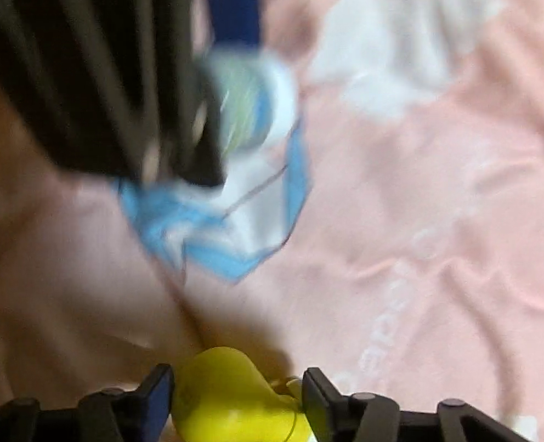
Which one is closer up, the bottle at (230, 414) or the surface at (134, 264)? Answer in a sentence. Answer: Weighing the bottle at (230, 414) against the surface at (134, 264) for camera distance, the nearer is the bottle at (230, 414).
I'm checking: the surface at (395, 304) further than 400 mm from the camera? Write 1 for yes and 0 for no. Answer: 0
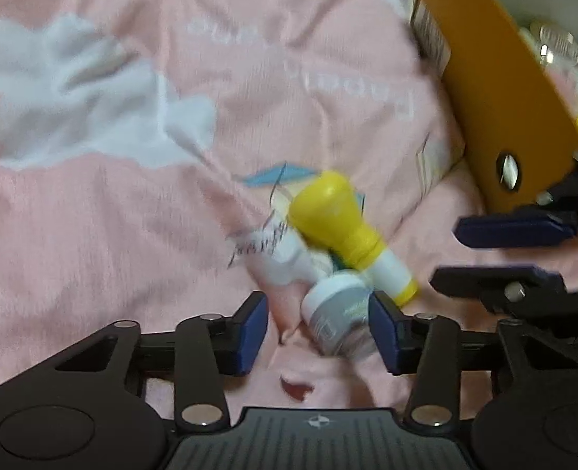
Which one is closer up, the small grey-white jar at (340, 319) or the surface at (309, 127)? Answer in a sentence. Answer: Weighing the small grey-white jar at (340, 319) against the surface at (309, 127) for camera distance, the nearer is the small grey-white jar at (340, 319).
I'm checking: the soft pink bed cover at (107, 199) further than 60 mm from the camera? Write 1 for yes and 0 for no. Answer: 1
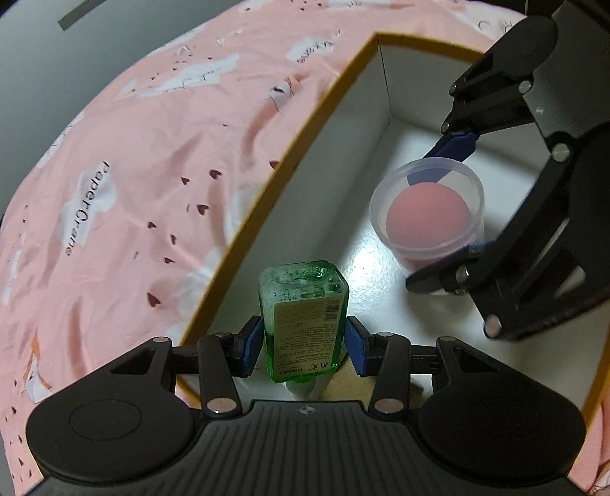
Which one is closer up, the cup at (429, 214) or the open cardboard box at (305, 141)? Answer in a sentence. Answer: Weighing the cup at (429, 214) against the open cardboard box at (305, 141) for camera distance, the nearer is the cup.
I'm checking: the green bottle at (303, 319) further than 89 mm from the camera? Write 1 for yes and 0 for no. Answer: 1
